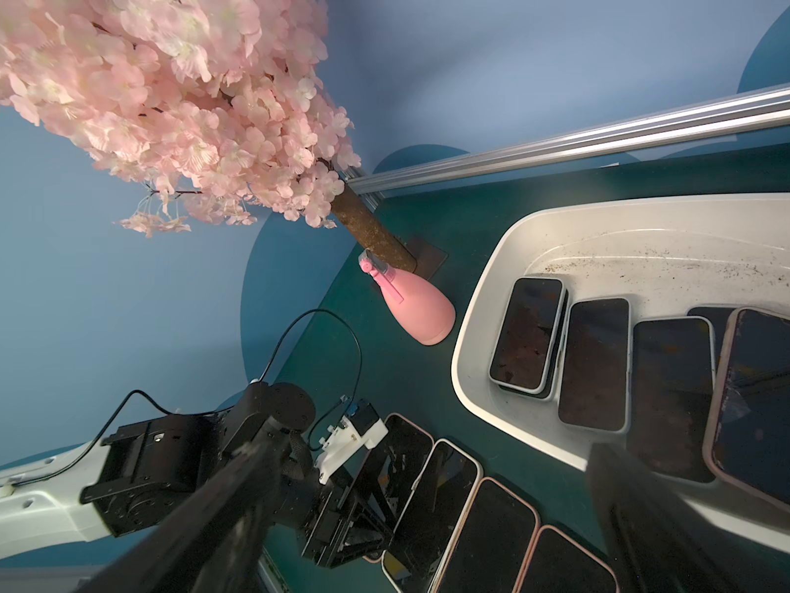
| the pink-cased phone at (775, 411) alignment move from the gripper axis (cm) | right 28, then down 12 |
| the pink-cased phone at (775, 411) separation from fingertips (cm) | 33 |
